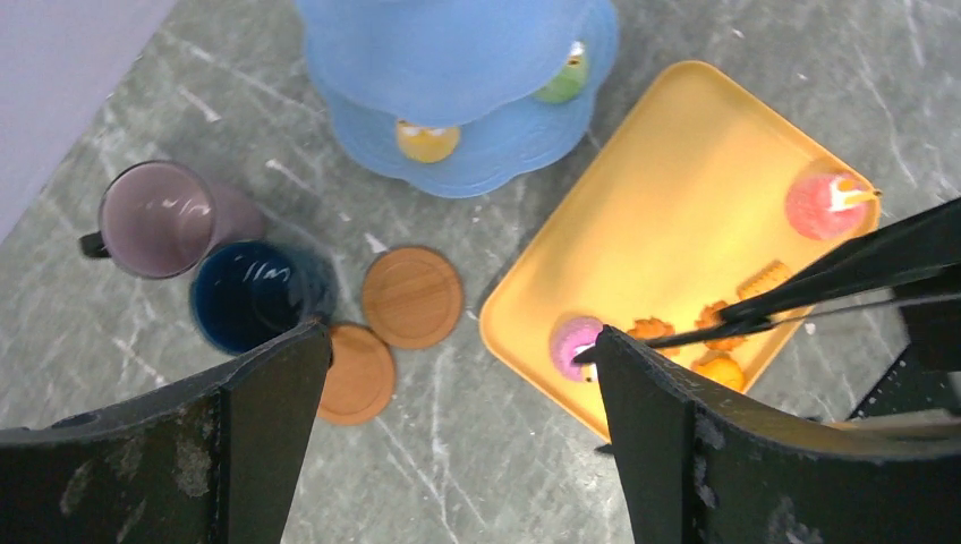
Q: On which side of the mauve mug @ (x=175, y=214), left or right as the camera sees it, should a brace go so it doesn't tip when the gripper pushes it sideways?
A) left
B) right
A: A
Q: If this photo were flipped vertically, which side would the mauve mug @ (x=175, y=214) be on, right or left?
A) left
B) right
A: A
